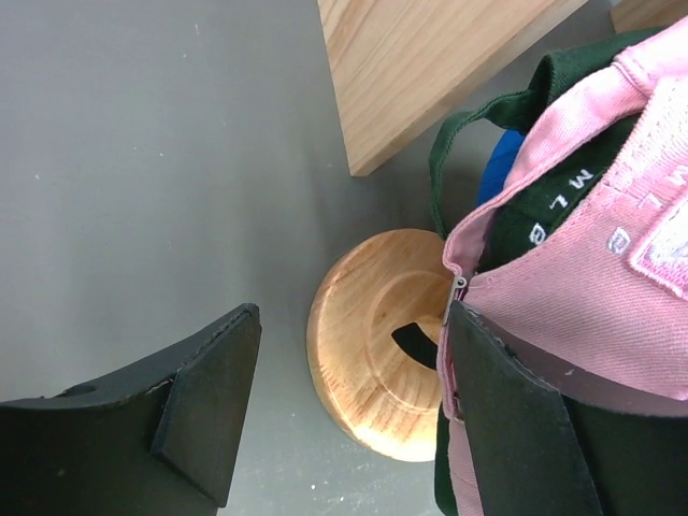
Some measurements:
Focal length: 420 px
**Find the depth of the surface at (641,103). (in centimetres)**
The camera is 10.9cm from the surface at (641,103).

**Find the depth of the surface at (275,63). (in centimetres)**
The camera is 29.9cm from the surface at (275,63).

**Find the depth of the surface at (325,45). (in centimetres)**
The camera is 32.0cm from the surface at (325,45).

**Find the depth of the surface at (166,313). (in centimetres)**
The camera is 24.1cm from the surface at (166,313).

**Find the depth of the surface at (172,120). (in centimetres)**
The camera is 26.2cm from the surface at (172,120).

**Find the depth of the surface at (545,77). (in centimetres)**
The camera is 13.3cm from the surface at (545,77).

